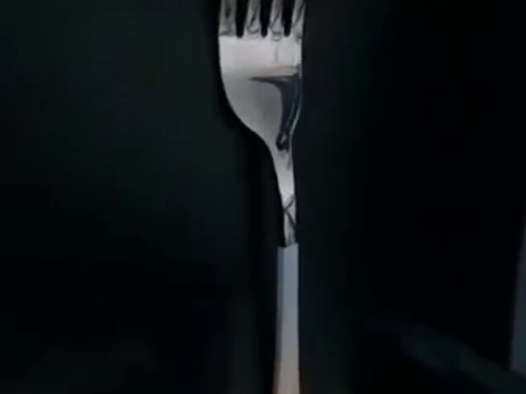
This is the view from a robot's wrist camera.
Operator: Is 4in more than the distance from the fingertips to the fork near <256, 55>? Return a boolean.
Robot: True
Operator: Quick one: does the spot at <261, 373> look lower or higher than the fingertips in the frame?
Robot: Lower
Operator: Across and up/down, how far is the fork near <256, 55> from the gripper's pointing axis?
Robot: 0.3in to the left; 2.1in up
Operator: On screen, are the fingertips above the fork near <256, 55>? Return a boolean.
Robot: False
